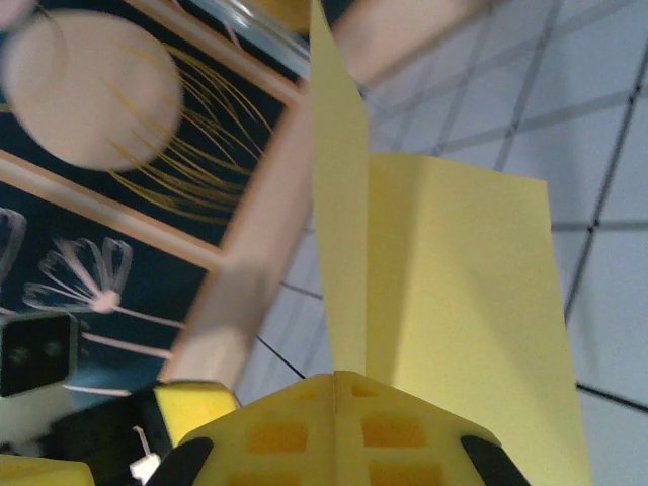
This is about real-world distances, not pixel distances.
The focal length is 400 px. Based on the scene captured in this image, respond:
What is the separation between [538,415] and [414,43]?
584 millimetres

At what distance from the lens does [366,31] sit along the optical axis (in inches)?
25.64

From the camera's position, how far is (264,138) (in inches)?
29.94

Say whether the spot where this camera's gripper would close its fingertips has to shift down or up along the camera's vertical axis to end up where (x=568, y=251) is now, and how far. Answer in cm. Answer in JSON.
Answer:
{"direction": "up", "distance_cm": 3.2}

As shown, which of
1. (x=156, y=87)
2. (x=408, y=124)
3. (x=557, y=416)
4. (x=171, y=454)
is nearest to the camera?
(x=171, y=454)

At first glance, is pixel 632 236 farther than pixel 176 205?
No

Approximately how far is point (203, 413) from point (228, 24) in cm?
70.3

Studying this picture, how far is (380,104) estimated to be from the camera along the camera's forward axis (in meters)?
0.660

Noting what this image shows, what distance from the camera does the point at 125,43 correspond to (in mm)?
664

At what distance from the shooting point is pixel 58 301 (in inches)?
24.58

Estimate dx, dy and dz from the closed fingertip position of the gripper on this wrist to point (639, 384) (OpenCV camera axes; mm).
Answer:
(157, 34, 106)

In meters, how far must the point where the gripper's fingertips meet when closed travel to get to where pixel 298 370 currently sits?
0.435

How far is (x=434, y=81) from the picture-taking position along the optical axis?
1.734ft

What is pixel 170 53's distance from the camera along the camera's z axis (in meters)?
0.692

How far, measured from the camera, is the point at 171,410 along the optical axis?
0.825 ft

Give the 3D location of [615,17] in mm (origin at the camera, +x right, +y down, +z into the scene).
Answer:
(229, -180, 312)

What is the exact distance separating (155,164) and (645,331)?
2.253 ft

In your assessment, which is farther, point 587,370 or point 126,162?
point 126,162

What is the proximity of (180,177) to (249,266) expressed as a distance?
201 mm

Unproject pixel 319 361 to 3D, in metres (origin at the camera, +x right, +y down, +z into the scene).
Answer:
(-0.005, 0.136, 0.473)

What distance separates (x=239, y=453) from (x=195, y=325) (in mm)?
692

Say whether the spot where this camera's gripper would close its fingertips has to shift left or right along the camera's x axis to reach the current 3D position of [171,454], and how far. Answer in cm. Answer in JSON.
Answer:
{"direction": "left", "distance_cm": 2.5}

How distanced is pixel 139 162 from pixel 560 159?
62.3 cm

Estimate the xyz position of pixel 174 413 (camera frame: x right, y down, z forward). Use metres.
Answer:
(-0.094, 0.105, 0.251)

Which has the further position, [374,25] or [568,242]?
[374,25]

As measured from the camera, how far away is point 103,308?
2.133 ft

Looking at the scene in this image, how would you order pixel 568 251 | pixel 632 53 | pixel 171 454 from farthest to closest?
pixel 632 53 → pixel 568 251 → pixel 171 454
